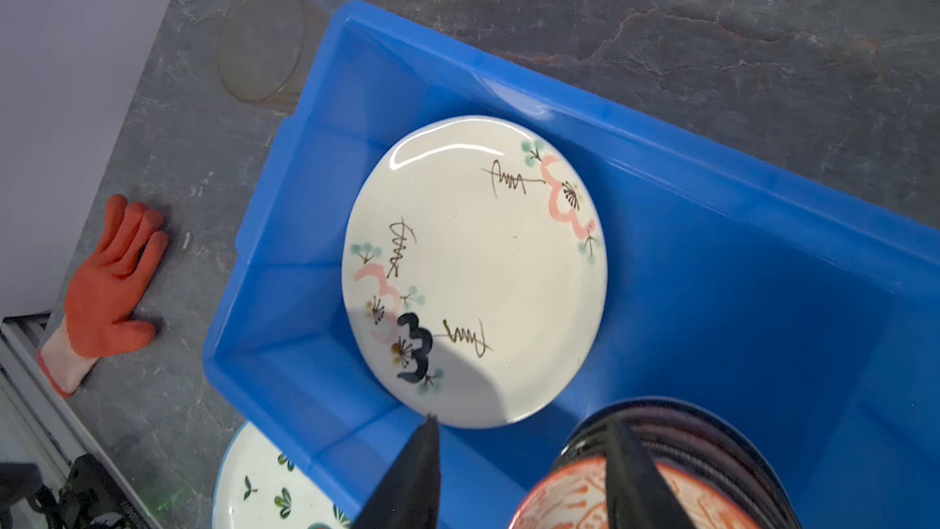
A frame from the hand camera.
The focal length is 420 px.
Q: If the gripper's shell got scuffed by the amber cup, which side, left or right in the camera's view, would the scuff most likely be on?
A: left
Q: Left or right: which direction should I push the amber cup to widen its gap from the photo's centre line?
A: left
